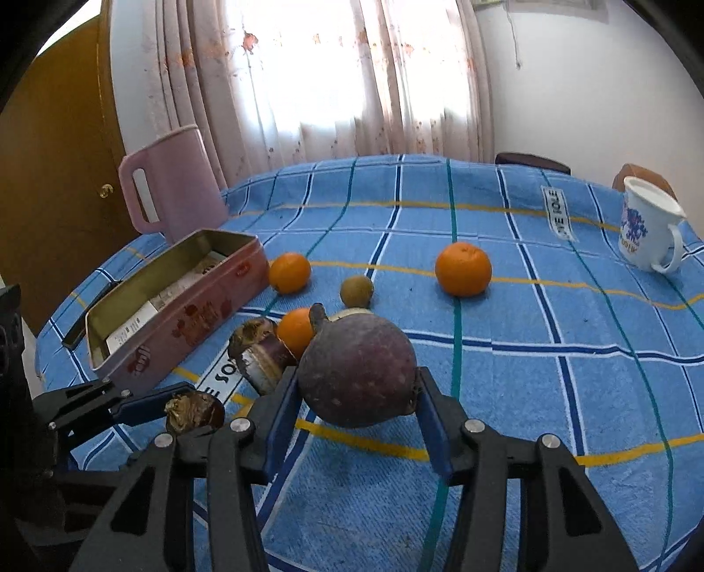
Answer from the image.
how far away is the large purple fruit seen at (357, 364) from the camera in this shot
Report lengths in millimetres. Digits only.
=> 93
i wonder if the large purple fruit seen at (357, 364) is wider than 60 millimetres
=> No
